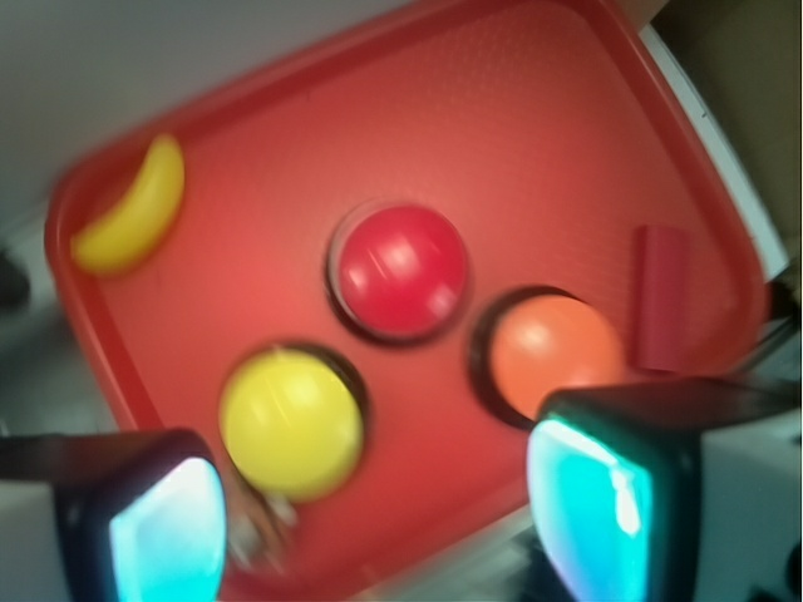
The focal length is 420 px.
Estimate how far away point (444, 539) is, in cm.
26.1
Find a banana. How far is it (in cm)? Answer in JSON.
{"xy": [129, 231], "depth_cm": 25.5}
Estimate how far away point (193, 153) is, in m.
0.27
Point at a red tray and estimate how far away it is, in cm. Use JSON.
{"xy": [525, 118], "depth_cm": 29.1}
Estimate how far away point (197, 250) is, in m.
0.27
